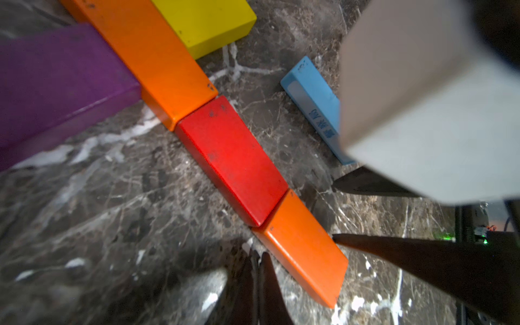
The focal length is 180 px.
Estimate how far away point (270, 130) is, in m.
0.13
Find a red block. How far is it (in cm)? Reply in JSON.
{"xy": [230, 157], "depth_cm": 9.1}
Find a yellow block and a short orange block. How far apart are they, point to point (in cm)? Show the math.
Yellow block: at (202, 20), depth ≈ 10.0 cm
Short orange block: at (301, 247), depth ≈ 10.0 cm
Difference across the image ≈ 12.9 cm
Depth difference = 10.0 - 10.0 = 0.0 cm
Straight-line distance = √(difference across the image² + depth difference²) = √(12.9² + 0.0²) = 12.9 cm
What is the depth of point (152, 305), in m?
0.07
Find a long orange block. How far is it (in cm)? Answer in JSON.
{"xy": [146, 54], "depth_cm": 8.1}
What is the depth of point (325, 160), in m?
0.15
